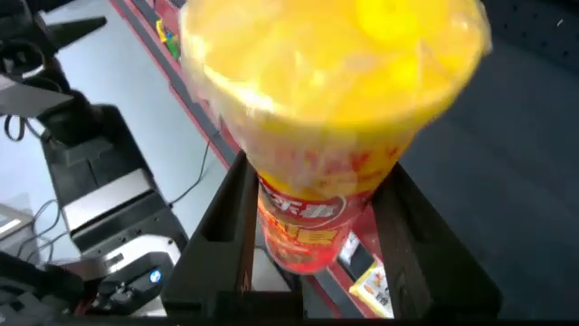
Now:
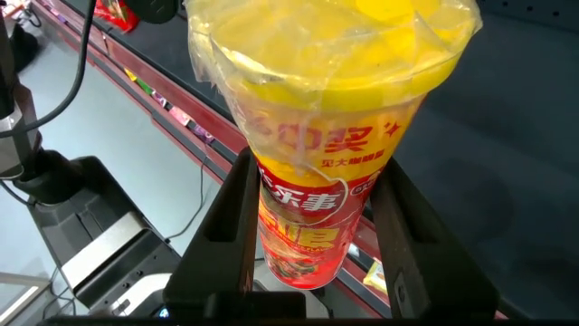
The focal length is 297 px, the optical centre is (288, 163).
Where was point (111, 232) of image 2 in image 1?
[118, 184]
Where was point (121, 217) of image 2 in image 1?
[130, 172]
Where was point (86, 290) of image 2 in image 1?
[83, 234]
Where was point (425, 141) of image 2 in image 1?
[459, 169]
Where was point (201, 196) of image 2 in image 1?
[201, 169]
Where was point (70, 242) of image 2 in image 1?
[76, 184]
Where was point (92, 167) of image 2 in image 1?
[112, 117]
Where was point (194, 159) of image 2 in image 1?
[203, 134]
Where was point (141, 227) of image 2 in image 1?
[148, 187]
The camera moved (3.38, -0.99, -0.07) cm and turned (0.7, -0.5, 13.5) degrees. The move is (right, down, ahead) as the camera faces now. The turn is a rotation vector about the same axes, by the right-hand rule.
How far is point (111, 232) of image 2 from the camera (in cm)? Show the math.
Match in image 1: (118, 184)
Lens distortion: small
With the camera's turn undone = (118, 184) rotated by (-0.7, 0.5, -13.5) degrees = (131, 226)
Parallax in x = 131 - 111 = 20 px
Pixels from centre = 131 - 288 = -157 px
Depth = (focal length * move right - pixels from centre * move ahead) / parallax = (297 * 3.38 - (-157) * (-0.07)) / 20 = (1003.86 - 10.99) / 20 = 992.87 / 20 = 49.6 cm
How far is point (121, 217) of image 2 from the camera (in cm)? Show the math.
Match in image 1: (130, 172)
Lens distortion: small
With the camera's turn undone = (130, 172) rotated by (-0.7, 0.5, -13.5) degrees = (140, 212)
Parallax in x = 140 - 121 = 19 px
Pixels from centre = 140 - 288 = -148 px
Depth = (focal length * move right - pixels from centre * move ahead) / parallax = (297 * 3.38 - (-148) * (-0.07)) / 19 = (1003.86 - 10.36) / 19 = 993.5 / 19 = 52.3 cm
